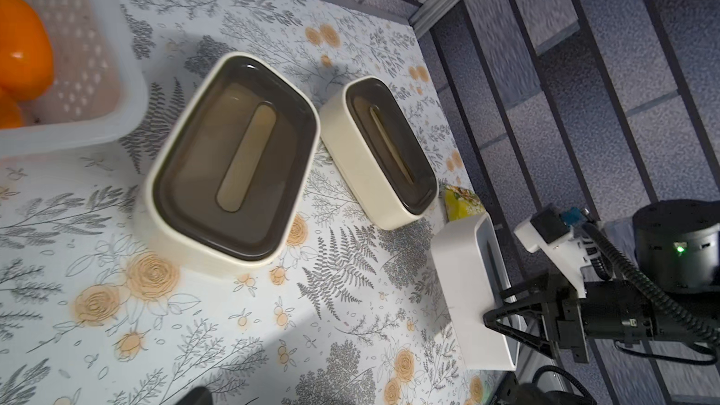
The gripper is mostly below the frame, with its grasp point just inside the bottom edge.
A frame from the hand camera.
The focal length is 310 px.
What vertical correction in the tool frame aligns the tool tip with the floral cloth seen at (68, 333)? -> Move 0.08 m down.
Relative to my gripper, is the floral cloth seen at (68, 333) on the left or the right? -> Left, as far as I can tell.
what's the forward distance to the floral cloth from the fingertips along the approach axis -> 0.10 m.
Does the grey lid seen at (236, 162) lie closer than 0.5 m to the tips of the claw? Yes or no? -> yes
